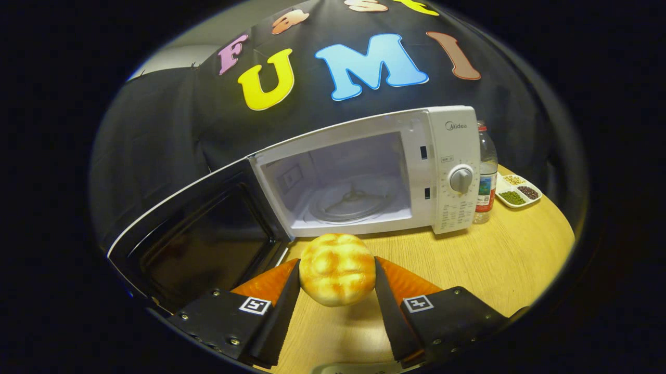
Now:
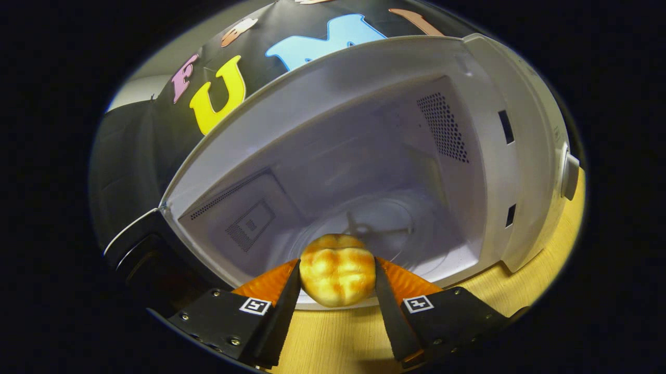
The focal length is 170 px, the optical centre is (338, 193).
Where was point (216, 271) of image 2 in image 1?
[273, 198]
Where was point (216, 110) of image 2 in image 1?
[265, 91]
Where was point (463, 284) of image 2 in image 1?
[403, 232]
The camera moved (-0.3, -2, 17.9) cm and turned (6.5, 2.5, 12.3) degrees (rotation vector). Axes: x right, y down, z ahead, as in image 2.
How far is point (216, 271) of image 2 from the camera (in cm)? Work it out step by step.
In image 1: (273, 198)
Lens distortion: too large to triangulate
Depth ≈ 12.7 cm
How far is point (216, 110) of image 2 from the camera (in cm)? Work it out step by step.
In image 1: (265, 91)
Lens distortion: too large to triangulate
Depth ≈ 40.5 cm
